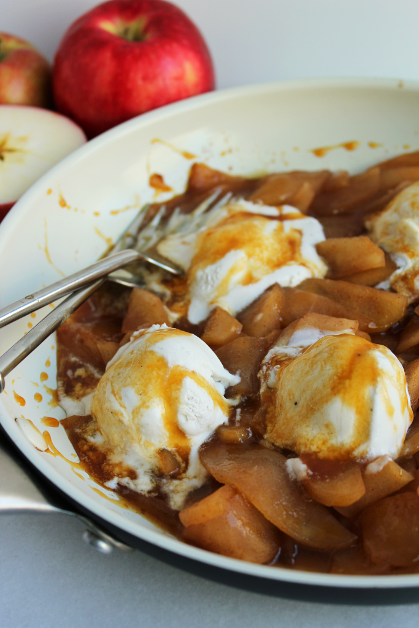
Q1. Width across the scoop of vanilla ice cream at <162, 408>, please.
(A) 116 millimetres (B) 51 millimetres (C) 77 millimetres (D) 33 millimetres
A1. (B)

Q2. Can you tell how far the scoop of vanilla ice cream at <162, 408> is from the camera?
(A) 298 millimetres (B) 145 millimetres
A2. (A)

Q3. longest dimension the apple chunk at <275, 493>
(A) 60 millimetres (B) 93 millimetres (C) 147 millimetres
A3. (A)

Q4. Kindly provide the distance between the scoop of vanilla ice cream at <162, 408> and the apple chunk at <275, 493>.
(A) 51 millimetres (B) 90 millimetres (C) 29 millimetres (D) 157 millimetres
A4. (A)

